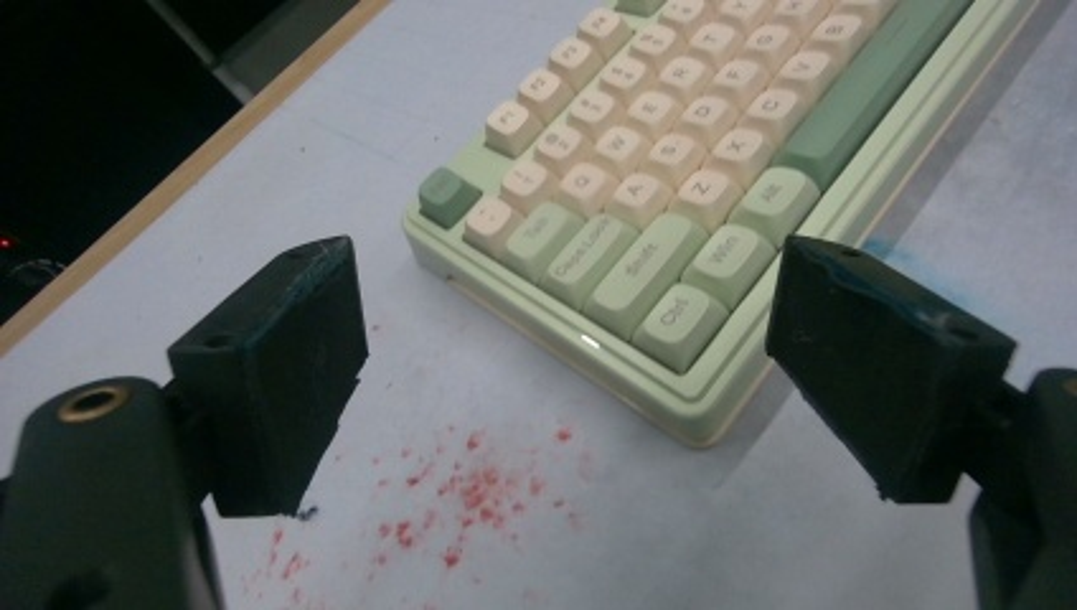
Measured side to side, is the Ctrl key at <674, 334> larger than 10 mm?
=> Yep
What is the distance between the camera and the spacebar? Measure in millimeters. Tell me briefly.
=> That's 162 mm.
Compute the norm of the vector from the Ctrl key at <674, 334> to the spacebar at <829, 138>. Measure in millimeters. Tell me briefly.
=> It comes to 77 mm.
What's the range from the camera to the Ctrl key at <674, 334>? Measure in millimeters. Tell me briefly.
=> About 146 mm.
